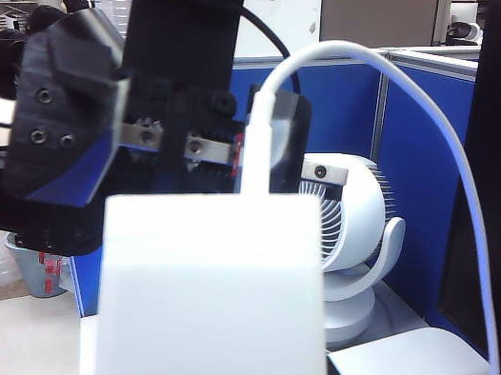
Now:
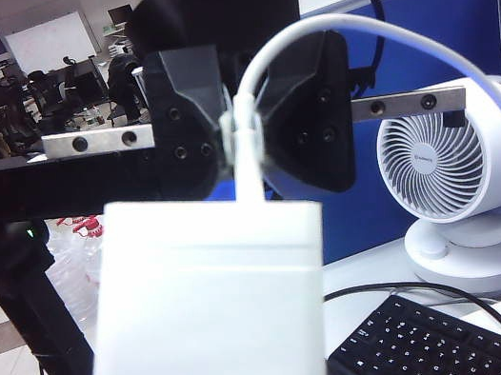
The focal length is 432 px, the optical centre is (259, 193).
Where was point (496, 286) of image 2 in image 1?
[332, 338]
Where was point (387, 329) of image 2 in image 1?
hidden
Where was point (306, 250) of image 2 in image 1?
moved
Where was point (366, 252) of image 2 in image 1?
hidden
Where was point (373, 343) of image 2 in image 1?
out of view
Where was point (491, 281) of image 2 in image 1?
[329, 333]
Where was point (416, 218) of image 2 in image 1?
hidden
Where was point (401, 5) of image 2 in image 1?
[302, 76]
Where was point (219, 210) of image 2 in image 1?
moved
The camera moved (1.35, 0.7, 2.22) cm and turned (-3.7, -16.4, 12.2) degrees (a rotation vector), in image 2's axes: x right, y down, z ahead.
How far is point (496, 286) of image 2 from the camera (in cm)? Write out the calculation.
Same point in image 1: (332, 338)
Lens distortion: small
Without the rotation = (332, 338) rotated by (3.7, 16.4, -12.2) degrees = (496, 287)
Shift in y = 287 − 286 = 1 px, too small to triangulate
Estimated depth ≈ 63.9 cm
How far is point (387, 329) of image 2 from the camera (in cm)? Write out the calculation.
Same point in image 1: hidden, so can't triangulate
Estimated depth ≈ 58.7 cm
